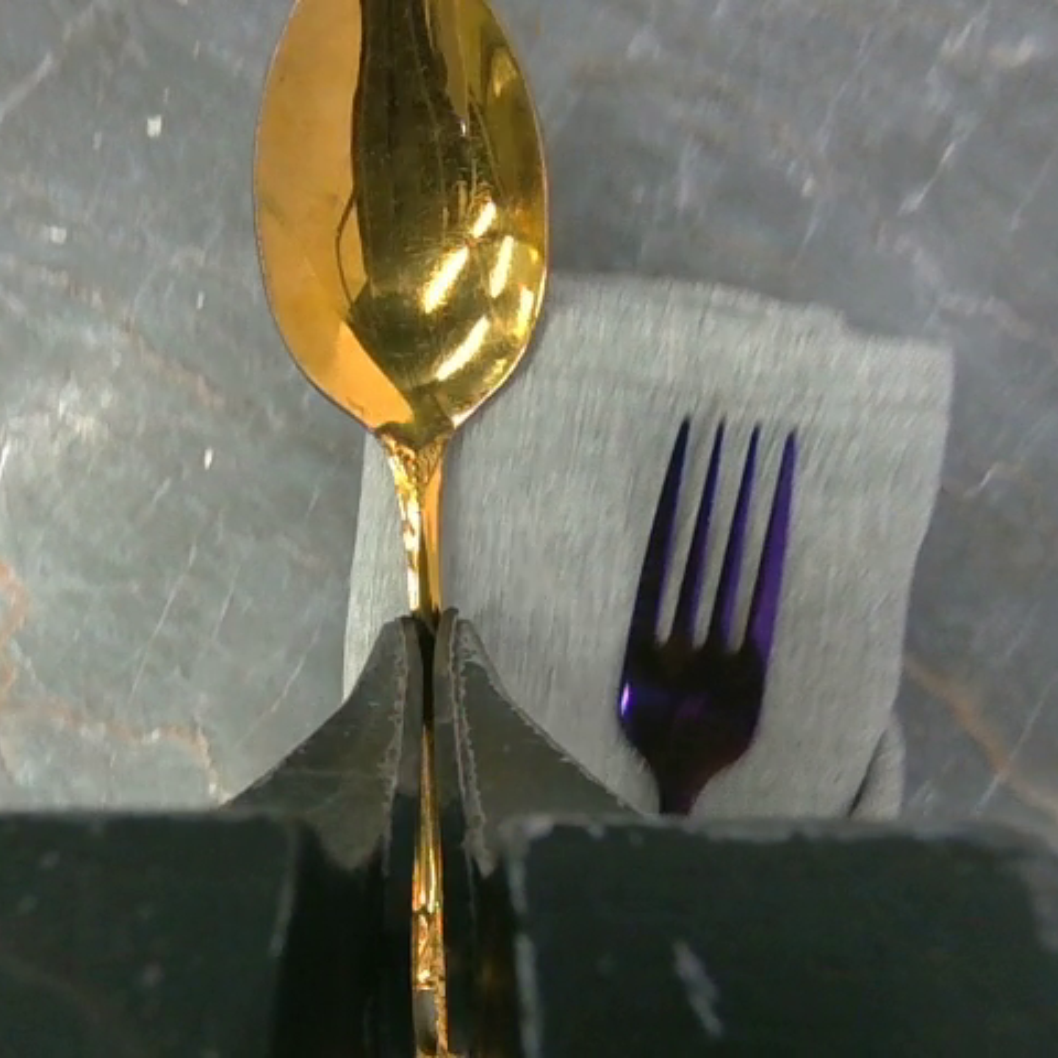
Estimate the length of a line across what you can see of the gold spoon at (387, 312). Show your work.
Physical size ≈ 3.8 cm
Edges: (274, 312), (538, 312)
Size in pixels = 538 - 274 = 264 px
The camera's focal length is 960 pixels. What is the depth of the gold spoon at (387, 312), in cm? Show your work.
Depth = focal length * physical size / size in pixels = 960 * 3.8 / 264 = 13.8 cm
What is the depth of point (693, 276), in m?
0.18
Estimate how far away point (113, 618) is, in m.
0.17
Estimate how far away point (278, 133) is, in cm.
12.9
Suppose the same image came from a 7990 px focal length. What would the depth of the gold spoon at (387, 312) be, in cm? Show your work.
Depth = focal length * physical size / size in pixels = 7990 * 3.8 / 264 = 115.0 cm
